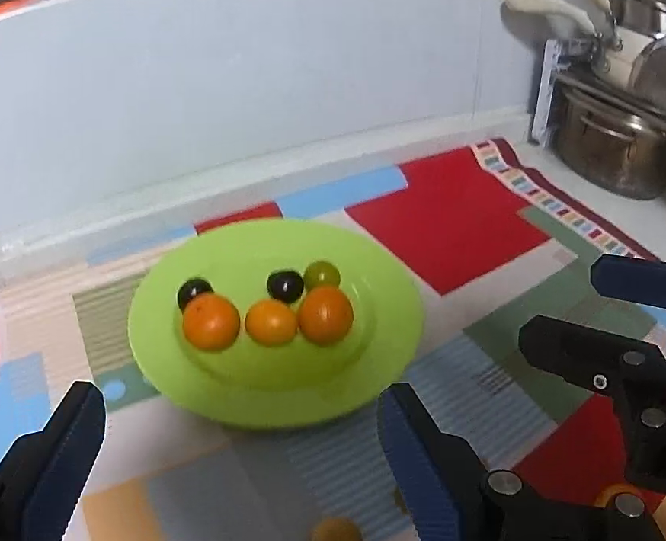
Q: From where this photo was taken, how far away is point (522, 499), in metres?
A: 0.073
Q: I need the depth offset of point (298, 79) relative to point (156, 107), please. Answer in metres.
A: 0.063
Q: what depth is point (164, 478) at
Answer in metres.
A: 0.247
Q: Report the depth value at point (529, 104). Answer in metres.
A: 0.649
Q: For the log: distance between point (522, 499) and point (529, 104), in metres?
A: 0.702
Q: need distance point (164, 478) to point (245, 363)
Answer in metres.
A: 0.099
